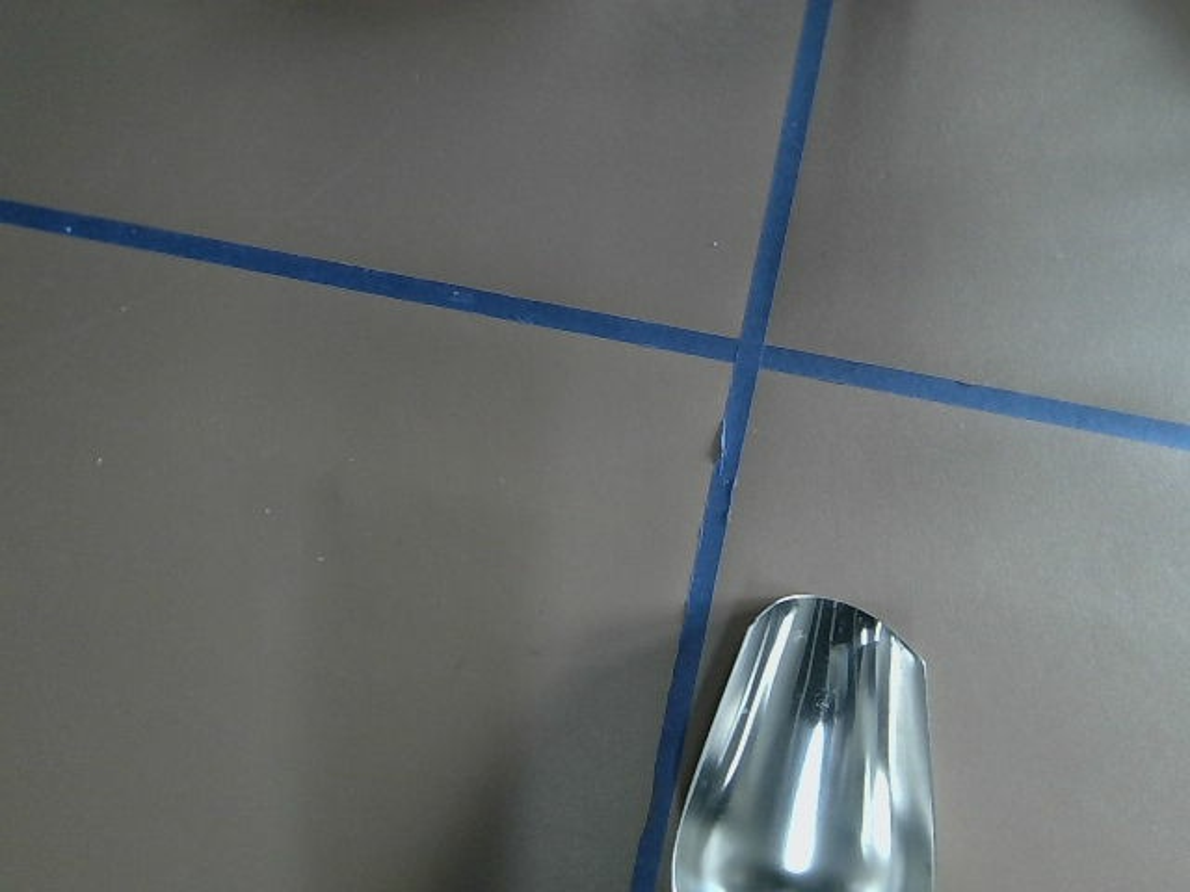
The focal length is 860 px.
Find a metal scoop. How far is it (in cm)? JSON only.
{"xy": [811, 794], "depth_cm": 33.6}
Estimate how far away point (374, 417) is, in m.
0.36
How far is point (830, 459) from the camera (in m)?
0.36
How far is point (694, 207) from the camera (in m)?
0.35
